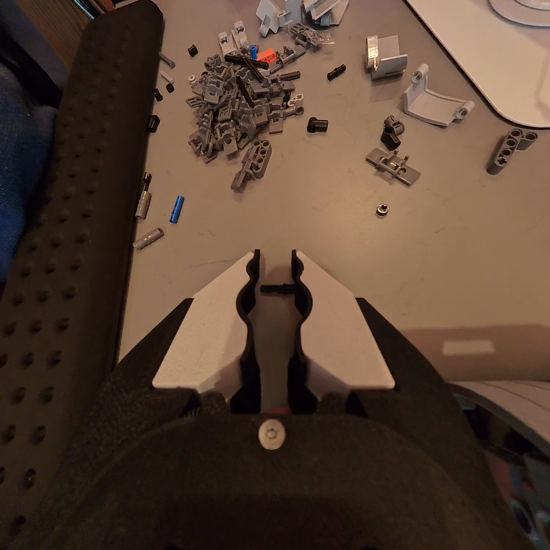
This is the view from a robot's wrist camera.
> Which is farther from the spot the photo was taken from, the small black pin seen at (278, 288) or the black perforated bar seen at (83, 208)? Reply in plain English.
The black perforated bar is the more distant one.
> How far is the white board seen at (491, 59) from me, looking through this camera? (Unit: cm) Roughly is fine. Reply in plain English.
Close to 17 cm.
> Report the depth value at pixel (349, 195). (Unit: cm) Roughly is fine. Reply in plain English.
Depth: 17 cm.
> Of pixel (176, 6) and pixel (124, 233), which sits deeper in the scene? Reply in plain English.
I'd go with pixel (176, 6).
> Can you tell if the grey table seen at (327, 223) is more than 9 cm away from the camera?
Yes.
